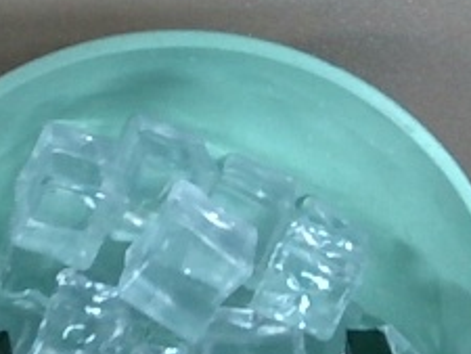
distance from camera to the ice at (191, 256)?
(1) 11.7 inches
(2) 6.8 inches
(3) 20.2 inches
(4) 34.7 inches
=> (2) 6.8 inches
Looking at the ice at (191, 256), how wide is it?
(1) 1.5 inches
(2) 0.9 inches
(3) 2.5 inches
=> (2) 0.9 inches
